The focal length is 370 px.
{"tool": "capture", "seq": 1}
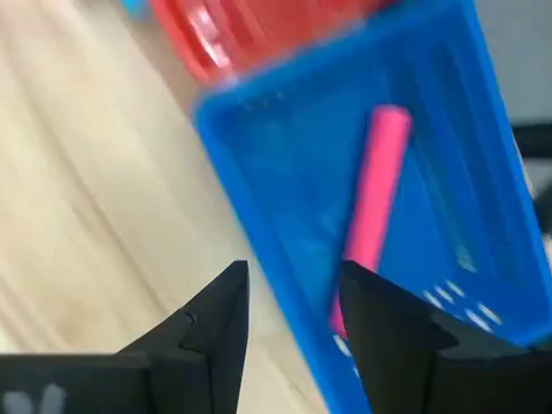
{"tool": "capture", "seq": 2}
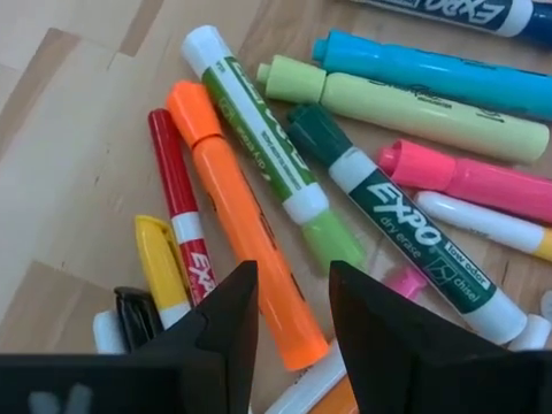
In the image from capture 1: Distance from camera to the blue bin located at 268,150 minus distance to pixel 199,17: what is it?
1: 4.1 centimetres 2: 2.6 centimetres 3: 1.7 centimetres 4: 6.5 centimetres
4
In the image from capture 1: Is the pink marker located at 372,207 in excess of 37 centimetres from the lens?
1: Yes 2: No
2
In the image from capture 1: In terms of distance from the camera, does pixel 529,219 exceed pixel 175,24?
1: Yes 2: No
1
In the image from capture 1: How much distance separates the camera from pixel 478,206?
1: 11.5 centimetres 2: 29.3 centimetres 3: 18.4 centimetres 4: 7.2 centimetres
3
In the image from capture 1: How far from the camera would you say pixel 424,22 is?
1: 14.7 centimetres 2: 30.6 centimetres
1
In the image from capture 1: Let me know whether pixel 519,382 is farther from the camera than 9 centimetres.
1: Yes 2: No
2
